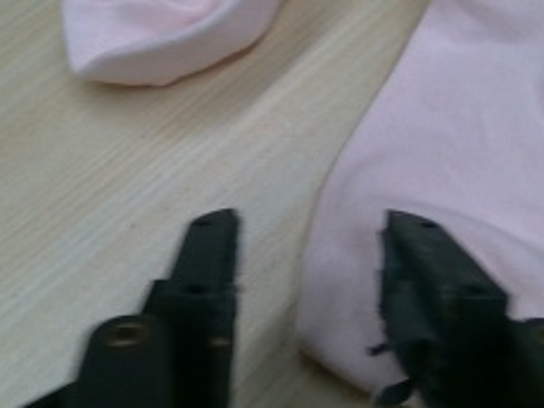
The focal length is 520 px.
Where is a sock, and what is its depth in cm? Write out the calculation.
Pixel: (162, 15)
Edges: (65, 14), (272, 14)
Apparent span = 272 − 65 = 207 px
Actual span ≈ 6.1 cm
Depth = focal length × actual span ÷ apparent span = 520 × 6.1 ÷ 207 = 15.3 cm
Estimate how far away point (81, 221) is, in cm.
13.9
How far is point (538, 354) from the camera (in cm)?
6.7
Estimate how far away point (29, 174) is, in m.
0.146
